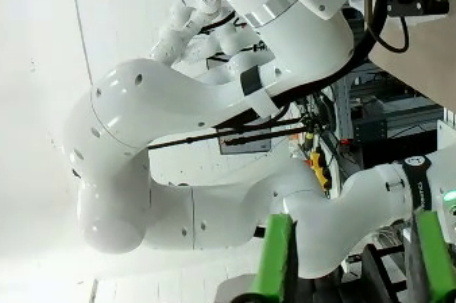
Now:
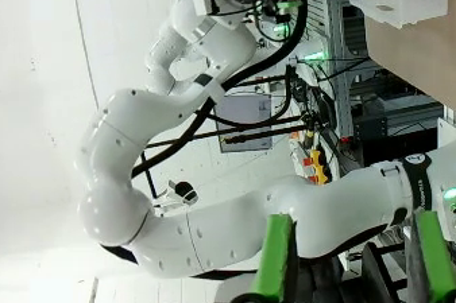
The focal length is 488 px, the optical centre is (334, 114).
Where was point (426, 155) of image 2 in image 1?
[426, 157]
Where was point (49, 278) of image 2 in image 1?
[48, 279]
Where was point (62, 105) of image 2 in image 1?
[62, 107]
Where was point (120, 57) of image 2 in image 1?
[120, 58]
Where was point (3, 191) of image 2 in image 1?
[3, 193]
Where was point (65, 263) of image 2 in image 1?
[65, 264]
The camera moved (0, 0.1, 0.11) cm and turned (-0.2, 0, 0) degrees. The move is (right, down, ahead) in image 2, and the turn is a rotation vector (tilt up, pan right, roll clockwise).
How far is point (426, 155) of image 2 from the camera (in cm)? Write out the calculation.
Match in image 1: (426, 157)
Lens distortion: small
Without the rotation = (426, 157) rotated by (0.2, 0, 0) degrees = (426, 155)
Parallax in x = 426 - 426 = 0 px, too small to triangulate
Depth ~ 88.4 cm
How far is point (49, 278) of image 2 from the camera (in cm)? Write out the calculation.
Match in image 1: (48, 279)
Lens distortion: too large to triangulate
Depth ~ 344.6 cm
